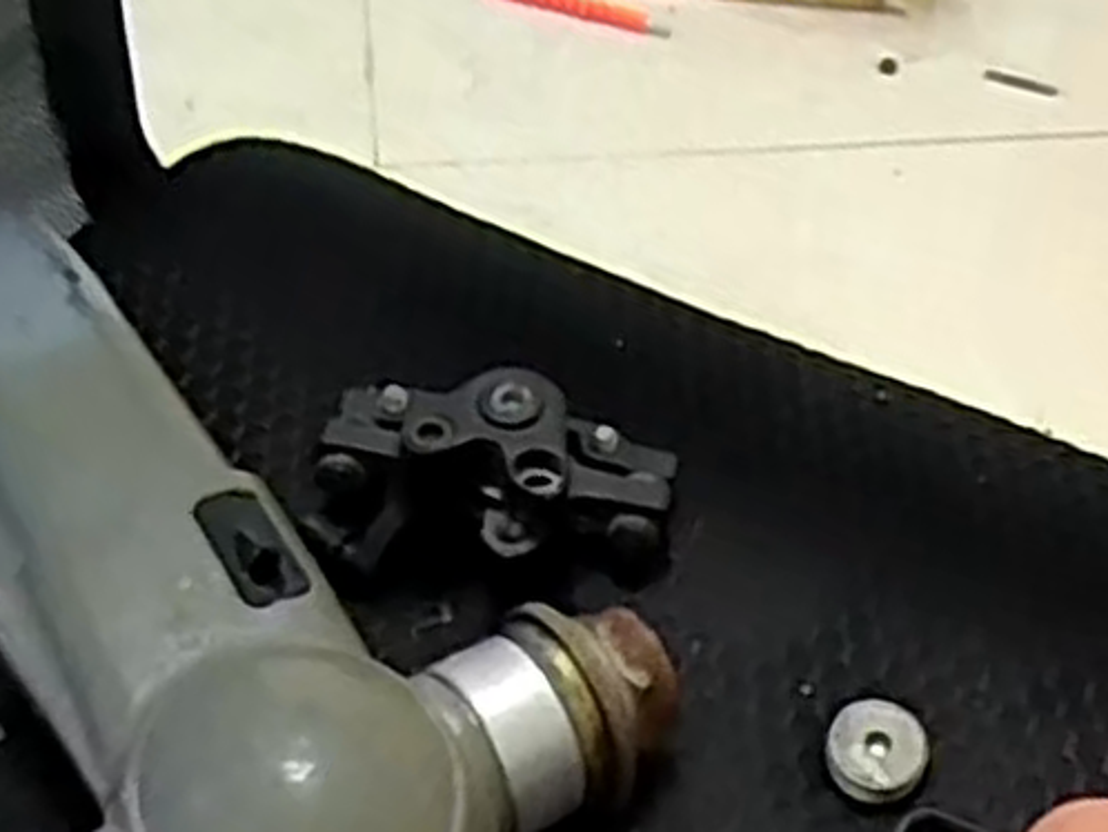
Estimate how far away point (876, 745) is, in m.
0.317
